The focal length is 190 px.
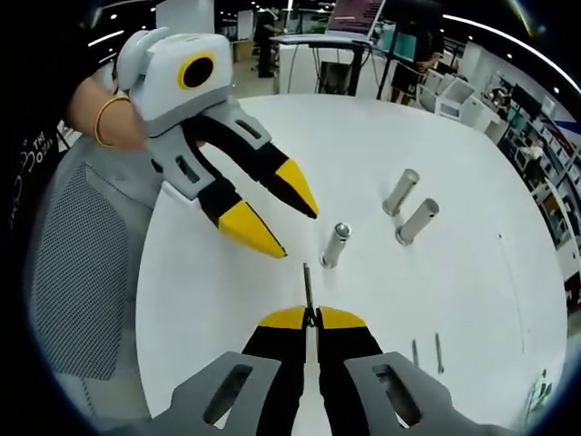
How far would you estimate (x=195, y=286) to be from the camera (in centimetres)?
16.6

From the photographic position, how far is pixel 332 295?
0.564 ft

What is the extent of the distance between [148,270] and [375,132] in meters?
0.440

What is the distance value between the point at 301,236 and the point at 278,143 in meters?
0.172

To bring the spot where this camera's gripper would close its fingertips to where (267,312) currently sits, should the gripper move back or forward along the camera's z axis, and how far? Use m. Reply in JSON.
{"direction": "forward", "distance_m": 0.035}

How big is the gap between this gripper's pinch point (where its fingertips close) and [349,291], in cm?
6.5

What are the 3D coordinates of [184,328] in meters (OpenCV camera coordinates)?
(-0.116, 0.106, 0.141)

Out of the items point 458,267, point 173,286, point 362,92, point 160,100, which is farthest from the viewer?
point 362,92

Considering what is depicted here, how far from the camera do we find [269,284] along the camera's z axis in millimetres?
175

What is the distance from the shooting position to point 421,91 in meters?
1.486

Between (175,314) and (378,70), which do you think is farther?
(378,70)

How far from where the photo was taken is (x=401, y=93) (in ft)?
5.442

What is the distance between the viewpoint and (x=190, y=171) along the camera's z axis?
0.107m

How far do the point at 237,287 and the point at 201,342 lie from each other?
2.76 inches

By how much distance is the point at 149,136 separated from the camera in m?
0.092

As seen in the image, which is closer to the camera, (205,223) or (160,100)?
(160,100)

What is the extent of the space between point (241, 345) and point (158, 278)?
12.0 cm

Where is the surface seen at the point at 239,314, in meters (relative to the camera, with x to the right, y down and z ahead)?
(-0.059, 0.087, 0.157)

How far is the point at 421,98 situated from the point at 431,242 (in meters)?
2.300

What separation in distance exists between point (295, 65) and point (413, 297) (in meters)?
1.983

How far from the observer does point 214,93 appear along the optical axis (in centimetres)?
10.8

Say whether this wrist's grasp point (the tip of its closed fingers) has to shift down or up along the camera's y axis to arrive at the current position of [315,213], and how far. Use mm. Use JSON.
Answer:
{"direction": "up", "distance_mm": 67}

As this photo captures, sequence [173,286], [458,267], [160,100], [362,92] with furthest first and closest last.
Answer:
[362,92], [458,267], [173,286], [160,100]

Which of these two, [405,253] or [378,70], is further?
[378,70]

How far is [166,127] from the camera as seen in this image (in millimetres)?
96

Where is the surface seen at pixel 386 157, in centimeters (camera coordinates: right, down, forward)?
(14.2, -10.8, 29.3)

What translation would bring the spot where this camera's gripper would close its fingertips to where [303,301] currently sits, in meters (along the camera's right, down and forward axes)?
(-0.003, 0.012, 0.043)
